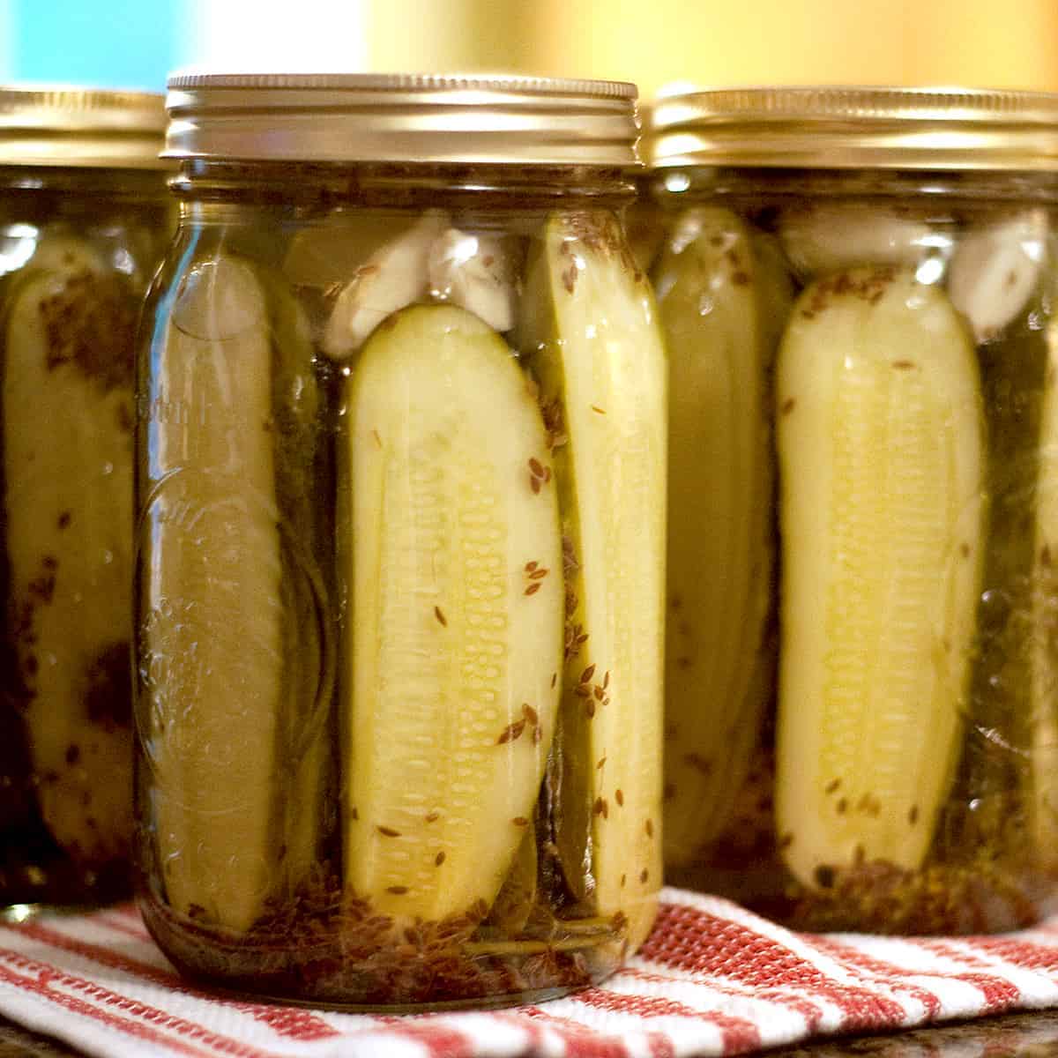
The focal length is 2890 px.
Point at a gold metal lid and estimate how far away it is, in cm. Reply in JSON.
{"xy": [403, 117], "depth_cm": 52.3}
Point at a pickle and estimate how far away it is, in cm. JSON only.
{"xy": [607, 555], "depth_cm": 54.5}
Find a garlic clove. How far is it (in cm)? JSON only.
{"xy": [855, 239], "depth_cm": 58.7}
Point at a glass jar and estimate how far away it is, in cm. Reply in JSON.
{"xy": [402, 544], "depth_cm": 52.9}
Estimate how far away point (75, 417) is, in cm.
59.7
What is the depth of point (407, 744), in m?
0.53
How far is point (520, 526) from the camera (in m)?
0.53
